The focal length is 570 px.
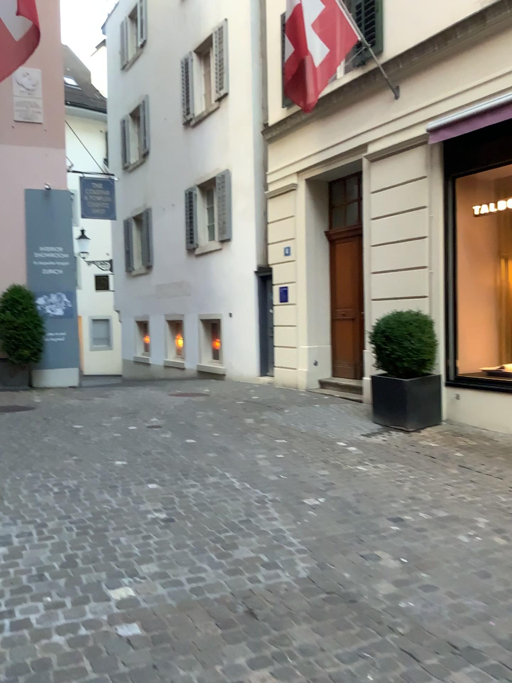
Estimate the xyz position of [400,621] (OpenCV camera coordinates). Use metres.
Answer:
(0.64, 1.27, 2.50)

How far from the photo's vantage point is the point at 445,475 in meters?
4.93

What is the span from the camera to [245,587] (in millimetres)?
2760

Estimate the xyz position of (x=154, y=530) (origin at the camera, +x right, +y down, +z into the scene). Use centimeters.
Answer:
(-60, 117, 339)

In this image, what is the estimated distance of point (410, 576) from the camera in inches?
116

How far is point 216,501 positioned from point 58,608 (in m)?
1.62

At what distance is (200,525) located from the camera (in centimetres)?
352

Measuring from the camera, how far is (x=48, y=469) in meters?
4.61

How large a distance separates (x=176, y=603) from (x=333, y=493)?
1957 millimetres

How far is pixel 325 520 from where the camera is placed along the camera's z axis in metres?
3.72

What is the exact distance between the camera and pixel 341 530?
3547 mm

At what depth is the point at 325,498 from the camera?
416 cm

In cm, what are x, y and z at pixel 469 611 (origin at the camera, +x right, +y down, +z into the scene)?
(99, 128, 263)

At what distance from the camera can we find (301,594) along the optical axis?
2.70 meters
